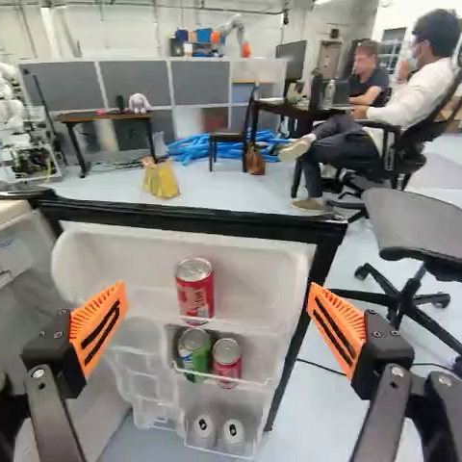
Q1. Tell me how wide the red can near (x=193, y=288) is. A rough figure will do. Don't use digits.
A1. Six centimetres

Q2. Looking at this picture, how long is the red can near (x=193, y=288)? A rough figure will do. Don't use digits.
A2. Ten centimetres

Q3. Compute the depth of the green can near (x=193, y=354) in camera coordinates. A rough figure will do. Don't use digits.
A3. Forty-three centimetres

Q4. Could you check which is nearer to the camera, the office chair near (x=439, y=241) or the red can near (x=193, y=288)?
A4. The red can

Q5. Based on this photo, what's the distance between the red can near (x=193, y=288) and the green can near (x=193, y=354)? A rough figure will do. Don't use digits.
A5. Eighteen centimetres

